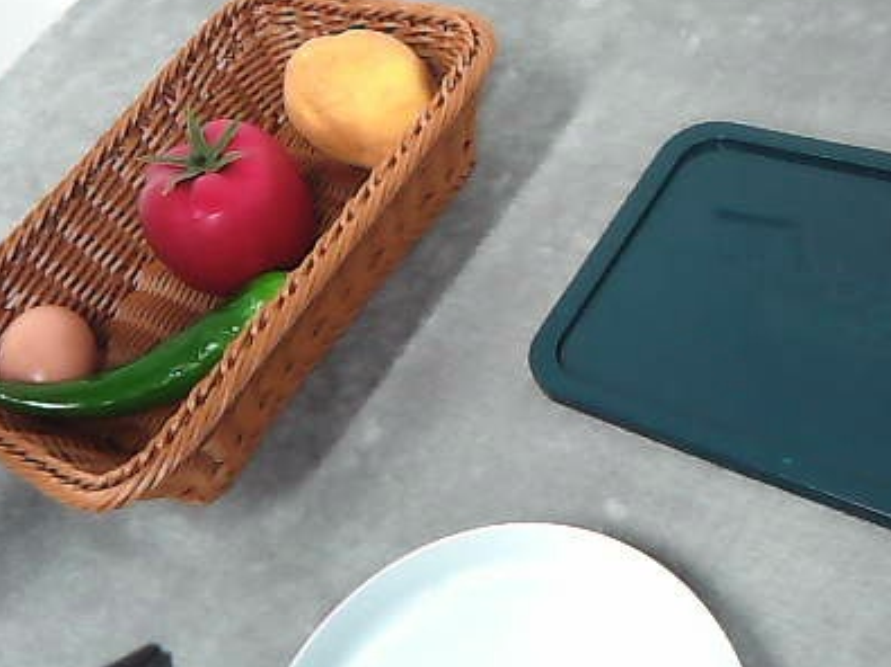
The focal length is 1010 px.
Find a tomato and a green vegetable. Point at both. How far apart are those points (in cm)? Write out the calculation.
Tomato: at (226, 208), depth: about 45.3 cm
Green vegetable: at (165, 372), depth: about 46.2 cm
Gap across the image: about 7.9 cm
Depth gap = 46.2 - 45.3 = 0.9 cm
Distance = sqrt(gap across the image^2 + depth gap^2) = sqrt(7.9^2 + 0.9^2) = 8.0 cm
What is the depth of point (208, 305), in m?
0.52
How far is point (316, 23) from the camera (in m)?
0.54
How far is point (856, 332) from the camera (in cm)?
39.8
